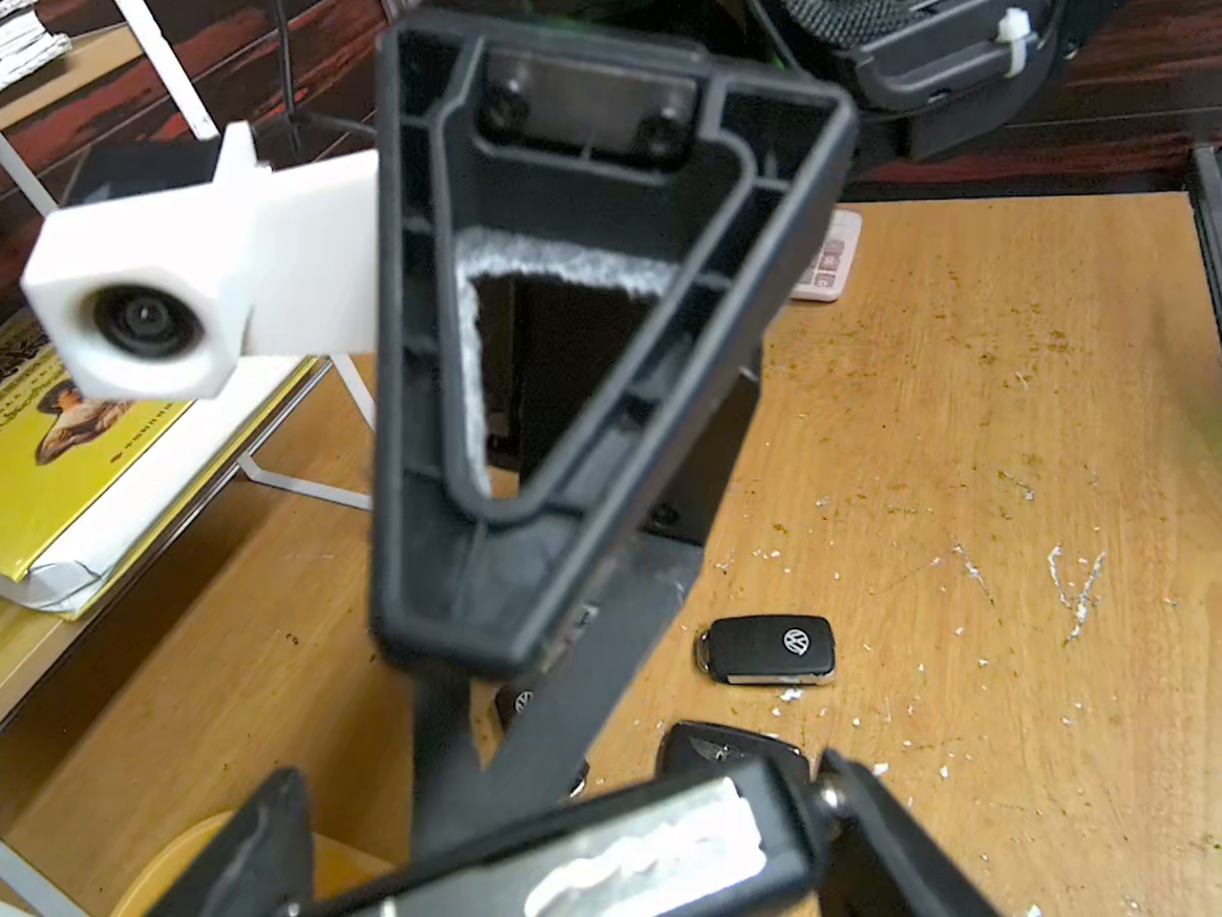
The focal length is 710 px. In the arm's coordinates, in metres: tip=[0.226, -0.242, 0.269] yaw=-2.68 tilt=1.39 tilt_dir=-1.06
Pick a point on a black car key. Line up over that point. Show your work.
Black car key: pixel (773, 645)
Where the gripper would land: (551, 796)
Gap right in the image ≈ 0.048 m
Gap up in the image ≈ 0.170 m
Image right, in the arm's axes = (cos(yaw), sin(yaw)) = (cos(-2.68), sin(-2.68)) = (-0.895, -0.445)
Image up, in the arm's axes = (-sin(yaw), cos(yaw)) = (0.445, -0.895)
Move = gap right · image right + gap up · image up = 0.048 · (-0.895, -0.445) + 0.170 · (0.445, -0.895) = (0.033, -0.174) m
Target = tip + move = (0.226, -0.242) + (0.033, -0.174) = (0.259, -0.416) m
Length of the move = √(0.033² + (-0.174)²) = 0.177 m
Lined up to begin with (within 0.02 m)? 0.177 ≥ 0.02, so no
